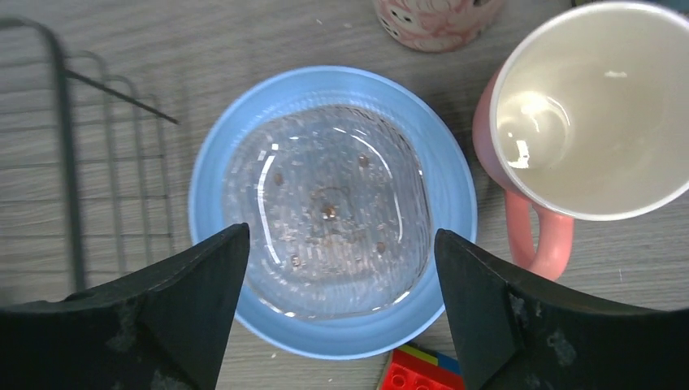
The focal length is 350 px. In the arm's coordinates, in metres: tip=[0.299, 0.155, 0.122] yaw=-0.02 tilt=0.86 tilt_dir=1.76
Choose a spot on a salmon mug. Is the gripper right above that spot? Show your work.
Salmon mug: at (582, 114)
Going straight down, the gripper lands at: (376, 212)
Gap right in the picture ≈ 0.125 m
Gap up in the picture ≈ 0.064 m
Picture right, in the arm's axes = (cos(yaw), sin(yaw)) = (cos(-0.02), sin(-0.02)) = (1.000, -0.020)
Picture up, in the arm's axes = (-sin(yaw), cos(yaw)) = (0.020, 1.000)
Move = gap right · picture right + gap up · picture up = 0.125 · (1.000, -0.020) + 0.064 · (0.020, 1.000) = (0.126, 0.061) m
Goal = tip + move = (0.299, 0.155) + (0.126, 0.061) = (0.425, 0.216) m
Length of the move = √(0.126² + 0.061²) = 0.140 m
Lined up (within 0.02 m)? 0.140 ≥ 0.02, so no
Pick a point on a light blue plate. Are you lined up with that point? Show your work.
Light blue plate: at (355, 337)
Going straight down, the gripper lands at: (376, 212)
Gap right in the picture ≈ -0.012 m
Gap up in the picture ≈ -0.085 m
Picture right, in the arm's axes = (cos(yaw), sin(yaw)) = (cos(-0.02), sin(-0.02)) = (1.000, -0.020)
Picture up, in the arm's axes = (-sin(yaw), cos(yaw)) = (0.020, 1.000)
Move = gap right · picture right + gap up · picture up = -0.012 · (1.000, -0.020) + (-0.085) · (0.020, 1.000) = (-0.014, -0.085) m
Goal = tip + move = (0.299, 0.155) + (-0.014, -0.085) = (0.285, 0.070) m
Length of the move = √((-0.014)² + (-0.085)²) = 0.086 m
Lined up (within 0.02 m)? 0.086 ≥ 0.02, so no
